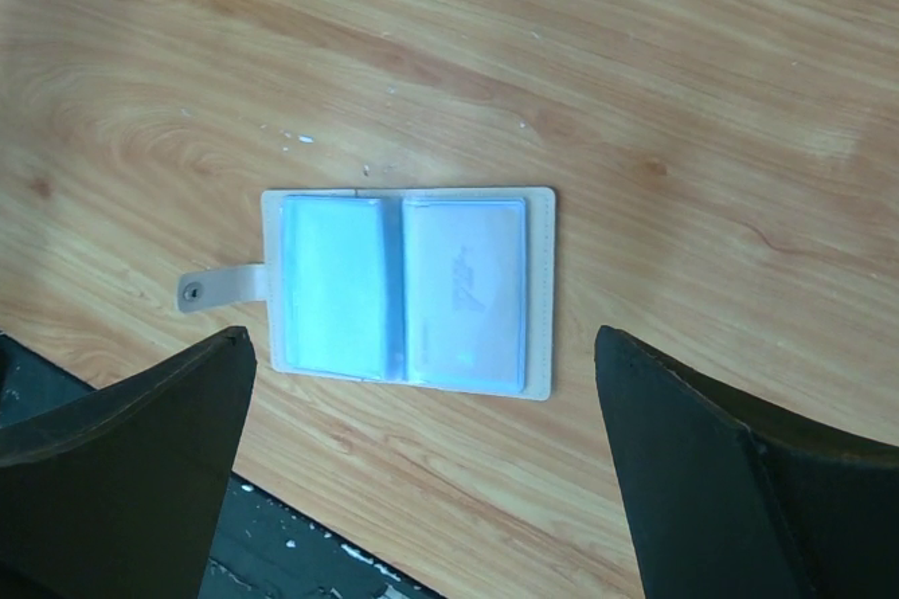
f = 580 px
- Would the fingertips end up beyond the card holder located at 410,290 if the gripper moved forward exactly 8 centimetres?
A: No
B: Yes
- A: No
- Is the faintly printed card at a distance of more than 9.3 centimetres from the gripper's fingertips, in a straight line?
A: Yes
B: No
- A: Yes
